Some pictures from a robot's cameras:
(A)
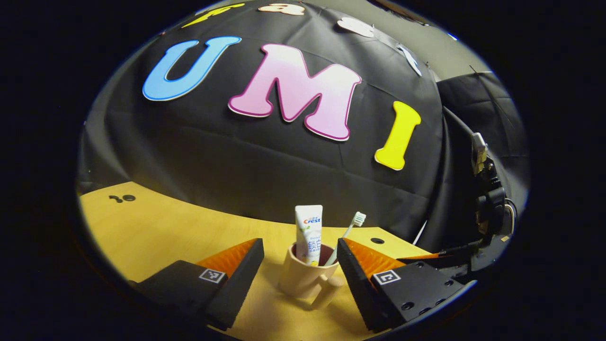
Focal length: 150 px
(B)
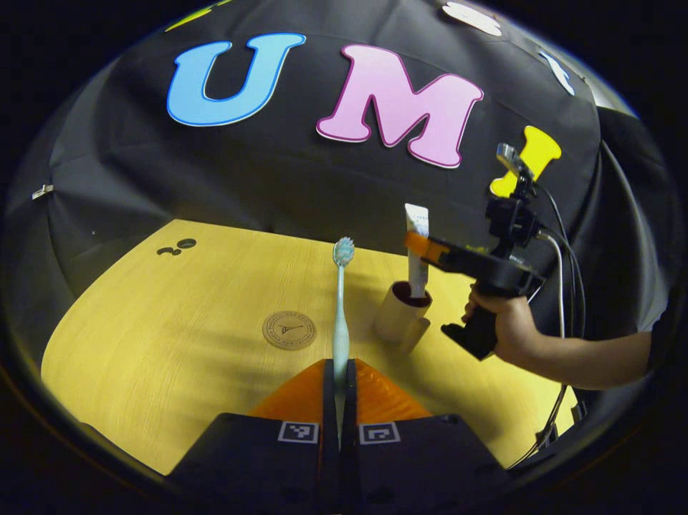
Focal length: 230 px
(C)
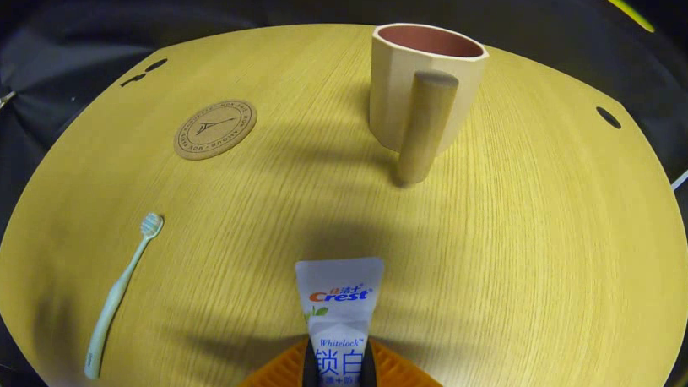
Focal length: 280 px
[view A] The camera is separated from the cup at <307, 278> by 155mm.
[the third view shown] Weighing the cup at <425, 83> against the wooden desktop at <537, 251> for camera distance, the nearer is the cup.
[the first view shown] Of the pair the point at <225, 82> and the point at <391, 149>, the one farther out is the point at <391, 149>.
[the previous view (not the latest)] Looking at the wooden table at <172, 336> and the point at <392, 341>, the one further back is the point at <392, 341>.
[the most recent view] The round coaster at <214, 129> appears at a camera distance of 244mm.
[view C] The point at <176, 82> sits 338mm from the camera.
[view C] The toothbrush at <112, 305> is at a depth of 135mm.
